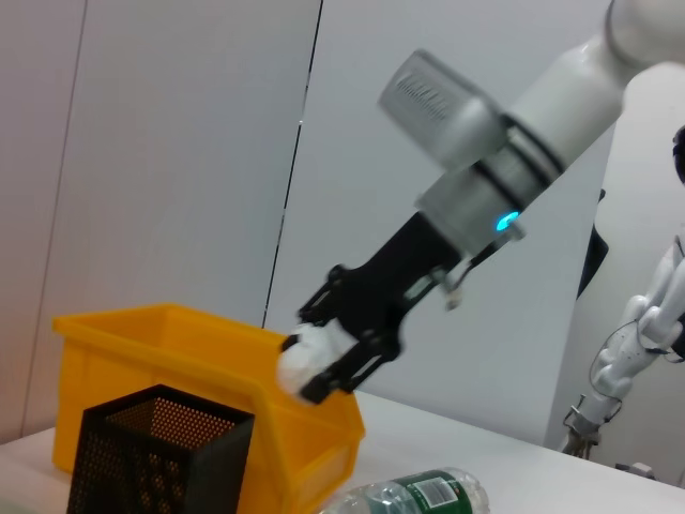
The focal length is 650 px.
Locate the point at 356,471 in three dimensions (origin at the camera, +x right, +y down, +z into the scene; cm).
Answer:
(2.0, 20.0, 61.5)

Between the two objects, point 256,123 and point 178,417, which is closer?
point 178,417

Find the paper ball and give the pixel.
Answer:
(308, 361)

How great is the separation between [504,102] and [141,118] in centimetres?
43.9

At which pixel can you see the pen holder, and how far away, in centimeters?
[162,462], 33.6 centimeters

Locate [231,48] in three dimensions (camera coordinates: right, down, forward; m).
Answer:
(-0.113, -0.231, 0.718)

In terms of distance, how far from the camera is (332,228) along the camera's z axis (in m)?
0.886

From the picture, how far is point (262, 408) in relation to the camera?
0.420 metres

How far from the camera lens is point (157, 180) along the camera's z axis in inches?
25.69

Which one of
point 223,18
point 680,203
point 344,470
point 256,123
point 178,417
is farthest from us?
point 680,203

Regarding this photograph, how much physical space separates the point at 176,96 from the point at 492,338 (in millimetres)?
475

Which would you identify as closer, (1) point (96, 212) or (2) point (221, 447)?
(2) point (221, 447)

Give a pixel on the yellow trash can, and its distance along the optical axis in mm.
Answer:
(194, 365), 441 mm

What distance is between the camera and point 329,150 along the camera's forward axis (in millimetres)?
881

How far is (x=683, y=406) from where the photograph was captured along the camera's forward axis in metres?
2.230

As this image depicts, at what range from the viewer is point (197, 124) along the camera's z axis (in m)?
0.691

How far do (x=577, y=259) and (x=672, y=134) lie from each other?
178.5cm

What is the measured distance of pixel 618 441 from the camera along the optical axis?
2315 millimetres

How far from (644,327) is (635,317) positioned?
0.870 feet

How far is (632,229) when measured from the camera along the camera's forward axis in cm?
233.4
